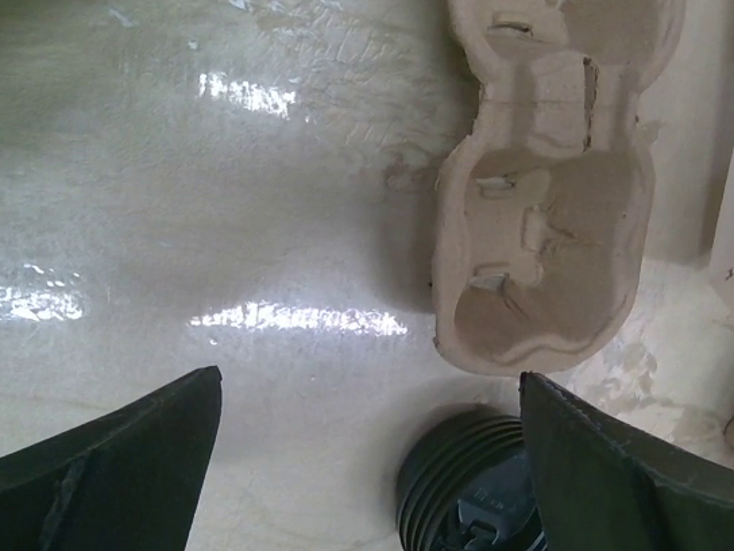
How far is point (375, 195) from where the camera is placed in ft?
0.72

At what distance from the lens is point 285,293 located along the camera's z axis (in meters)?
0.22

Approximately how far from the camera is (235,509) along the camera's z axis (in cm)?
23.4

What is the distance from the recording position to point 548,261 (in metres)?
0.25

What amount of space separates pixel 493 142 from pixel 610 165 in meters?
0.06

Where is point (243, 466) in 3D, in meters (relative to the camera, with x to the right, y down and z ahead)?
(-0.054, 0.084, 0.230)

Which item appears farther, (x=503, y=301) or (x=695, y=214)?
(x=695, y=214)

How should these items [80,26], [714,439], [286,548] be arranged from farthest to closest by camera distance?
[714,439] → [286,548] → [80,26]

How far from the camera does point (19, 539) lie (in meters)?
0.07

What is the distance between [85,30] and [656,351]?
0.32 metres

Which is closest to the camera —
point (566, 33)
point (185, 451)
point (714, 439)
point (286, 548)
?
point (185, 451)

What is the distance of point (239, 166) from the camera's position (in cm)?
19.9

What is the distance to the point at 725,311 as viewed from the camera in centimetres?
31.5

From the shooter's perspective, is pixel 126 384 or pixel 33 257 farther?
pixel 126 384

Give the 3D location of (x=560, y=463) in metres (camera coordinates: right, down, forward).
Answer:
(0.042, 0.040, 0.109)

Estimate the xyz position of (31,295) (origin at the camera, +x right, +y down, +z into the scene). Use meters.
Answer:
(-0.116, 0.007, 0.187)

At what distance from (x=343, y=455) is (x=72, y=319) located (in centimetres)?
12.9

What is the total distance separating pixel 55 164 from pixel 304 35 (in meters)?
0.10

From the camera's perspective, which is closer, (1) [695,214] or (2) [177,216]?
(2) [177,216]

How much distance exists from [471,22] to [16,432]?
0.704 ft

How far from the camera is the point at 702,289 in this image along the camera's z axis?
0.992 ft

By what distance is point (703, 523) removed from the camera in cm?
5.9

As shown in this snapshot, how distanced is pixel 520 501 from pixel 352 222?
16.4 centimetres
